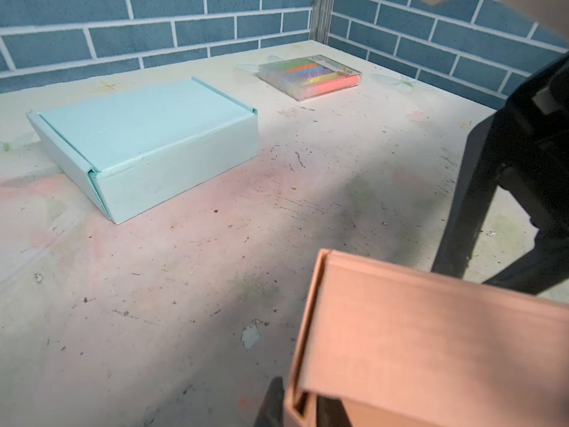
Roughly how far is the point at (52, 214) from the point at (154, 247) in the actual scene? About 87 millimeters apart.
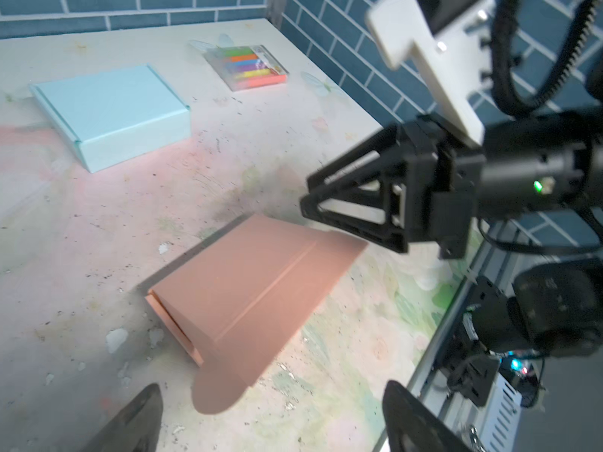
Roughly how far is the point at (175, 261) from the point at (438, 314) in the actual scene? About 378 millimeters apart.
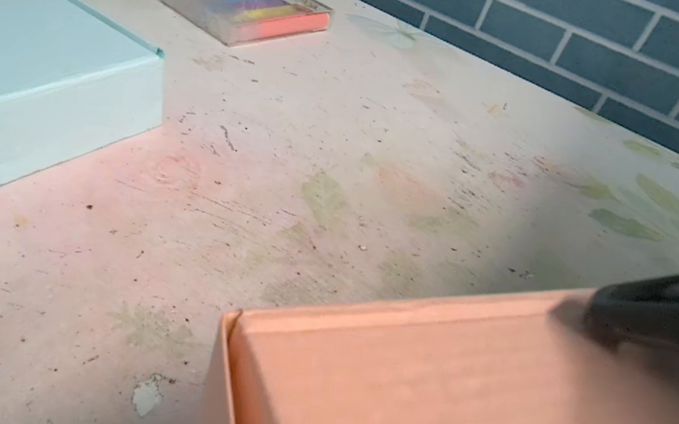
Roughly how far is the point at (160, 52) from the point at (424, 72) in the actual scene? About 304 millimeters apart.
